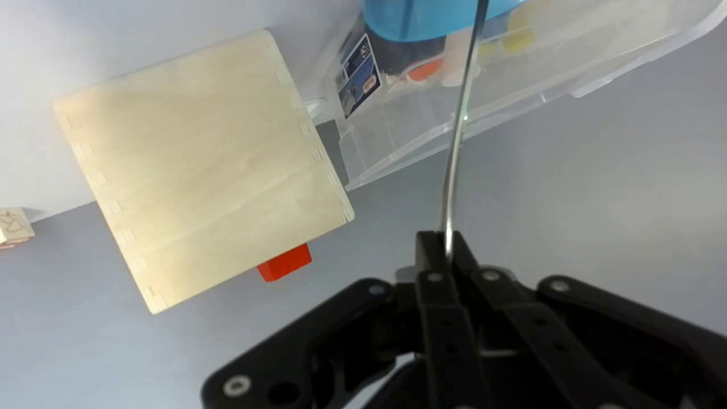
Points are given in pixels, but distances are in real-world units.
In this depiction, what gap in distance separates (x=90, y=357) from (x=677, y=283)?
94.9cm

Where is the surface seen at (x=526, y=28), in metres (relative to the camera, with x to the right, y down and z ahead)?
(0.161, -0.180, 0.420)

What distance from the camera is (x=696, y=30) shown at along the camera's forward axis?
1.236 feet

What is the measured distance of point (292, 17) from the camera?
0.934ft

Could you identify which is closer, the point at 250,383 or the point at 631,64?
the point at 250,383

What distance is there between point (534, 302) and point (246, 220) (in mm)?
201

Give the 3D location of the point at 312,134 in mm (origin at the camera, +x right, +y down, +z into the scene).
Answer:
(-37, -49, 281)

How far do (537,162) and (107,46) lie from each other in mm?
657

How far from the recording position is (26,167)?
1.077 feet

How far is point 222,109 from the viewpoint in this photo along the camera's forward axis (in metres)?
0.27

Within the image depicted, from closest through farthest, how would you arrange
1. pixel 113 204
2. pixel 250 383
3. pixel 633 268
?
pixel 250 383, pixel 113 204, pixel 633 268

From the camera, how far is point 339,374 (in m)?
0.10

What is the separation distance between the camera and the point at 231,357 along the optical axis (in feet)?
1.70

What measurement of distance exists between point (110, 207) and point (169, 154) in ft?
0.15

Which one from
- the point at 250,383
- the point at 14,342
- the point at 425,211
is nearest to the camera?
the point at 250,383

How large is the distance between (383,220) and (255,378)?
1.702 feet

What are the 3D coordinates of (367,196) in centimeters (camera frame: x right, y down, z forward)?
(0.0, -1.5, 60.1)

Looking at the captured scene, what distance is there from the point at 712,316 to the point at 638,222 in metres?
0.24

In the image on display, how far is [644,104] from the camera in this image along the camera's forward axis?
0.84 m

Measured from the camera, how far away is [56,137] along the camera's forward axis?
11.93 inches

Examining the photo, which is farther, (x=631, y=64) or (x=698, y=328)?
(x=631, y=64)

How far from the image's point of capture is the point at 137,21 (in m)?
0.22

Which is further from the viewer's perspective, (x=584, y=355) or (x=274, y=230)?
(x=274, y=230)
